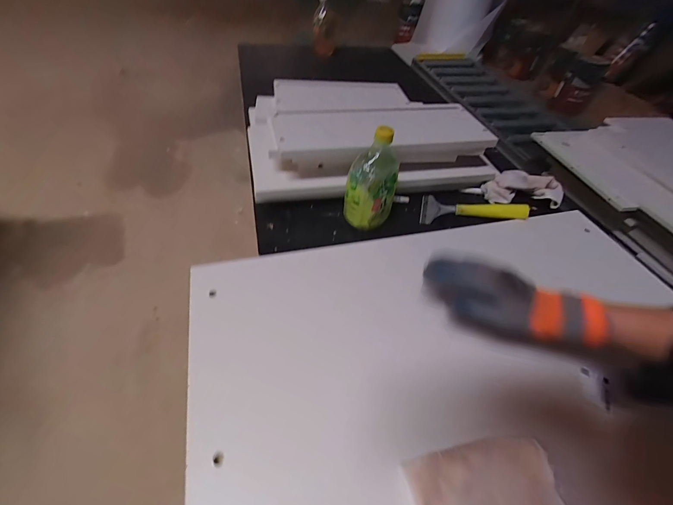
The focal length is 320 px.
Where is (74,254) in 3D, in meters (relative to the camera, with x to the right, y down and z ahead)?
(-1.177, 0.009, 1.455)

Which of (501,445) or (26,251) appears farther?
(26,251)

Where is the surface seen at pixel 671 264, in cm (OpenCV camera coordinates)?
(133.9, 4.9, 129.7)

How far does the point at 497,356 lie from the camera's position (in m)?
0.468

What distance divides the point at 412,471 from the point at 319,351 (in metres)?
0.190

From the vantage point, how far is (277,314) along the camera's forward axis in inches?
19.75

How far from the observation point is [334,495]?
1.133 ft

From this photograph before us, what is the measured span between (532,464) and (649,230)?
4.851 ft

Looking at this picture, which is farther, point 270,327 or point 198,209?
point 198,209

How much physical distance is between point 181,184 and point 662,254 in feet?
7.123

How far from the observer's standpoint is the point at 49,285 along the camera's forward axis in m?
1.375

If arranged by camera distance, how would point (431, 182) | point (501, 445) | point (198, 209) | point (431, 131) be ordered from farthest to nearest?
1. point (198, 209)
2. point (431, 131)
3. point (431, 182)
4. point (501, 445)

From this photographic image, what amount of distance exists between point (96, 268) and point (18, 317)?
314 mm

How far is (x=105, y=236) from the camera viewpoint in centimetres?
151.6

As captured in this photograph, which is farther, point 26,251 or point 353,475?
point 26,251

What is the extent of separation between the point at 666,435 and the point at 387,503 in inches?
13.65

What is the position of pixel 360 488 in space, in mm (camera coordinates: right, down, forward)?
(26, 253, 348)

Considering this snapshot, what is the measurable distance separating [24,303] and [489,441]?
1.730 m

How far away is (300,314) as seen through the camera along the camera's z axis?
508mm

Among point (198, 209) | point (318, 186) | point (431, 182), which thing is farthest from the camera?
point (198, 209)

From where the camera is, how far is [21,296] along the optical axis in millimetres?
1331

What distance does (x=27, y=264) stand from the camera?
1392 millimetres

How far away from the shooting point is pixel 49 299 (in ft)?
4.433
